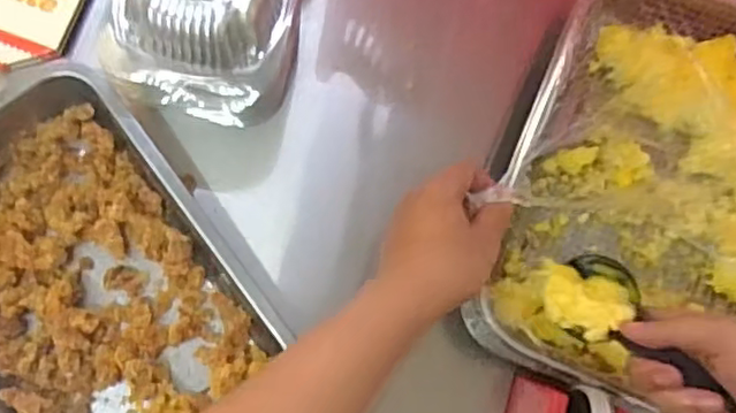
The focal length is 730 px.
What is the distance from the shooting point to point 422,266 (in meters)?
0.417

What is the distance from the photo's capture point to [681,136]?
1.946 feet

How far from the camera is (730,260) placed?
561mm

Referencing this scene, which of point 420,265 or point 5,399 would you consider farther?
point 5,399

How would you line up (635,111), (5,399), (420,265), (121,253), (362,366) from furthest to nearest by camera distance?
1. (635,111)
2. (121,253)
3. (5,399)
4. (420,265)
5. (362,366)

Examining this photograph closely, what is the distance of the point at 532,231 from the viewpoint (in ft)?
1.881

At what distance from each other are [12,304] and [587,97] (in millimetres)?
465

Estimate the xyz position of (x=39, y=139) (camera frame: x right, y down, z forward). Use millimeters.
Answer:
(-254, -52, 539)

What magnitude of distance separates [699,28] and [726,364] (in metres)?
0.270

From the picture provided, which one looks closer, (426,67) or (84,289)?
(84,289)

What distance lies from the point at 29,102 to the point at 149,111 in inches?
3.76

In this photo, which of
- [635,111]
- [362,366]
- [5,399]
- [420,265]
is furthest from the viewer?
[635,111]

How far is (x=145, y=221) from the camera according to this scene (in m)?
0.532

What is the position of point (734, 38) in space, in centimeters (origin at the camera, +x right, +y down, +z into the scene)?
(25.7, -11.8, 57.3)

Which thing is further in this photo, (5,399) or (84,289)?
(84,289)

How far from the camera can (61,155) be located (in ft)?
1.771

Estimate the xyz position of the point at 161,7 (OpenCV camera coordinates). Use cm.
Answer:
(-13.7, -13.0, 47.5)

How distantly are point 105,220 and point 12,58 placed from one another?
0.505 feet

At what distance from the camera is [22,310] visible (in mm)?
509

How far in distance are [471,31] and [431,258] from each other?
1.098 ft

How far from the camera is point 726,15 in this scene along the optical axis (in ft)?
1.861

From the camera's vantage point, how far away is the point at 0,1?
0.558 metres

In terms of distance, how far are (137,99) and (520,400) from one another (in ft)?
1.189
